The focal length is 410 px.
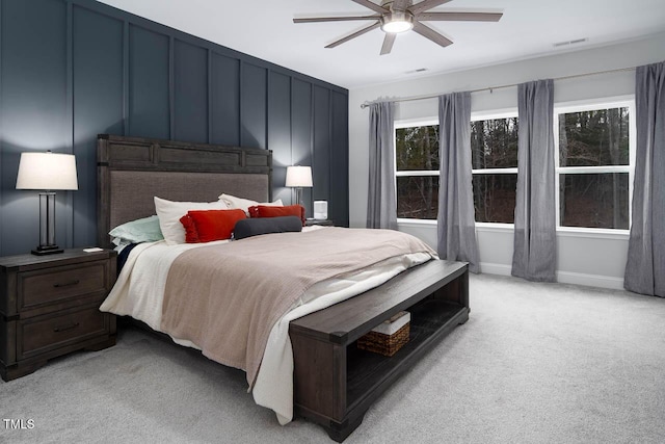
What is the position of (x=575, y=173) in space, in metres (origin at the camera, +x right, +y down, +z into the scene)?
(2.84, -0.57, 4.74)

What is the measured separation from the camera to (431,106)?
5594 mm

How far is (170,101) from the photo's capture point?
3936mm

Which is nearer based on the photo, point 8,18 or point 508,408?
point 508,408

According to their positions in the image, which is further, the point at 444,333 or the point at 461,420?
the point at 444,333

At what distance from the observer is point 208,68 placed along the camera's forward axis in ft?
14.0

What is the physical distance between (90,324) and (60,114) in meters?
1.66

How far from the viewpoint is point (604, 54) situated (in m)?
4.39

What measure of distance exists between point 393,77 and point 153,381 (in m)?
4.86

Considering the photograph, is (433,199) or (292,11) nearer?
(292,11)

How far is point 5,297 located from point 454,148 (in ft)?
15.6

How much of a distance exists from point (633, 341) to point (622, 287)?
5.65ft

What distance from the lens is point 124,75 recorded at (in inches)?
140

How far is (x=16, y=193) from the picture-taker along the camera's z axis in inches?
117

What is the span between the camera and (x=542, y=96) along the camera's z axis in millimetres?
4668

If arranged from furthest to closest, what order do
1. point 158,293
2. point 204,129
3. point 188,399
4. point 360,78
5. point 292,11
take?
point 360,78 → point 204,129 → point 292,11 → point 158,293 → point 188,399

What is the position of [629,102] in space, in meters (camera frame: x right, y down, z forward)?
(3.19, -1.28, 4.36)

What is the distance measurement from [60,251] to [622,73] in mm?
5497

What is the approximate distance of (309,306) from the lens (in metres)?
2.10

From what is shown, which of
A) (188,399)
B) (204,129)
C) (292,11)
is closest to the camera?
(188,399)

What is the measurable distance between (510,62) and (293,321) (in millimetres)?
4531

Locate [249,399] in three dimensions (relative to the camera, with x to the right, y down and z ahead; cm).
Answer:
(-44, 95, 216)

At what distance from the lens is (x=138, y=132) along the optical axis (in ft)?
12.1
